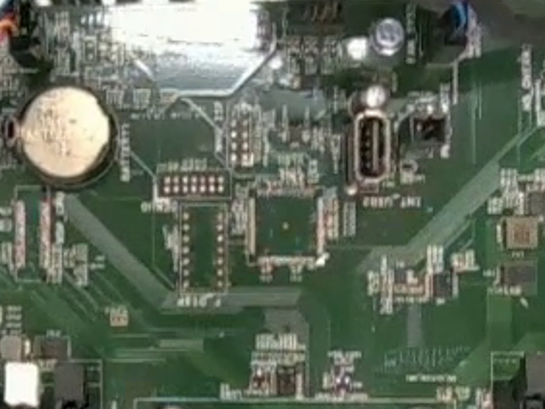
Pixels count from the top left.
depth of the motherboard at (306, 232):
17.5 centimetres
the motherboard at (306, 232) / the spot at (20, 354) distance:
7.1 centimetres
estimated depth of the spot at (20, 354):
16.7 centimetres
direct distance the spot at (404, 284)–the spot at (159, 74):
7.3 centimetres
point-to-point distance the spot at (72, 288)–the spot at (230, 363):
4.0 centimetres
the spot at (404, 284) depth value:
17.5 centimetres
